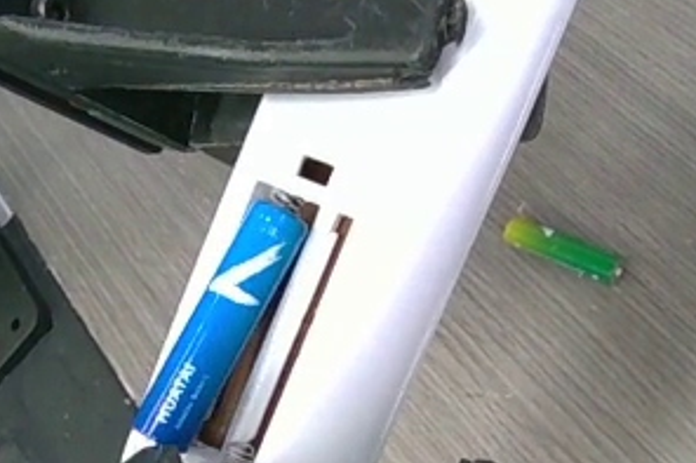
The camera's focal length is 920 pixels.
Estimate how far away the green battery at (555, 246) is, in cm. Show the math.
Real size ~ 4.4 cm
Opposite edges: (505, 226), (621, 272)
Size in pixels = sqrt((621 - 505)**2 + (272 - 226)**2) = 125 px
Depth = focal length * real size / size in pixels = 920 * 4.4 / 125 = 32.4 cm
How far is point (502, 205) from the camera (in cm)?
33.8
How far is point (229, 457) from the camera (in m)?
0.147
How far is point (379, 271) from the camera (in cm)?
13.8
